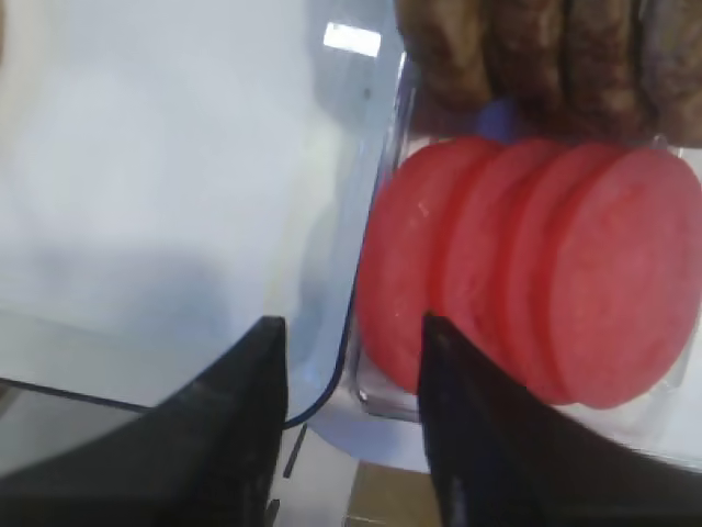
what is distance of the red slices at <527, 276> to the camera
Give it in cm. ~15.4cm
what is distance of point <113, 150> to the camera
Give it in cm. ~19.4cm
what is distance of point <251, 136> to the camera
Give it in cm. ~19.3cm
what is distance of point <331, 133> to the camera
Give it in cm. ~19.2cm
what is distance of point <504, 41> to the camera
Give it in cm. ~13.5cm
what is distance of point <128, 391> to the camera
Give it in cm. ~18.6cm
